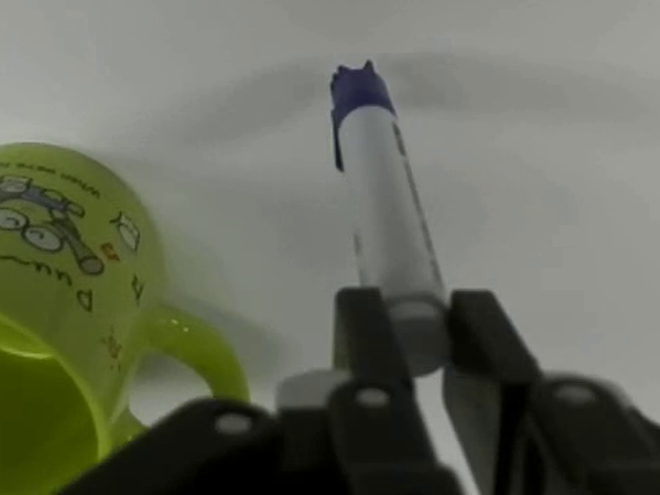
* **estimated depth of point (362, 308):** 16.1 centimeters.
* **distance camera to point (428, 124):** 32.1 centimeters.
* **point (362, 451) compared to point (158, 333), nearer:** Point (362, 451).
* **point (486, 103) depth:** 31.8 centimeters.
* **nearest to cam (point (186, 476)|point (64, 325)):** Point (186, 476).
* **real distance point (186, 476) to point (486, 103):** 23.0 centimeters.
